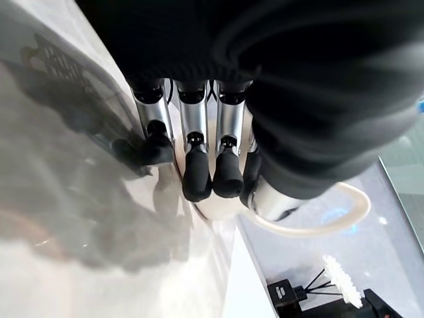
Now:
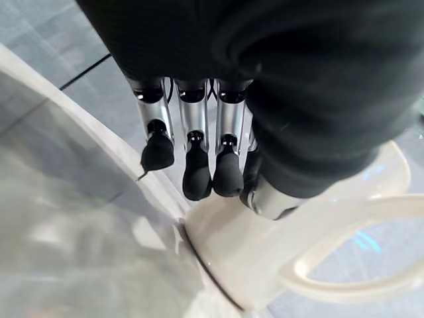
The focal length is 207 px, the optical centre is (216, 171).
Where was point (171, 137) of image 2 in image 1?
on the gripper
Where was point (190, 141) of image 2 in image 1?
on the gripper
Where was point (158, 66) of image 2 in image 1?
on the gripper
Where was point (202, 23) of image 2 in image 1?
on the gripper
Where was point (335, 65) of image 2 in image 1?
on the gripper
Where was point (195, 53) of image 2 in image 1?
on the gripper
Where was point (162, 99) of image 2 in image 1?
on the gripper
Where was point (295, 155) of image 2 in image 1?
on the gripper
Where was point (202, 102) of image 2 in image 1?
on the gripper
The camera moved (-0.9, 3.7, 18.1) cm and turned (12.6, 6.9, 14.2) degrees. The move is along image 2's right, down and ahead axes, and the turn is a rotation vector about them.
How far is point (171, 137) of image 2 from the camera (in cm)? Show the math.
In image 1: it moves with the camera, so can't triangulate
Depth ≈ 14.1 cm
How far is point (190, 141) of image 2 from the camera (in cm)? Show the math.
In image 1: it moves with the camera, so can't triangulate
Depth ≈ 15.0 cm
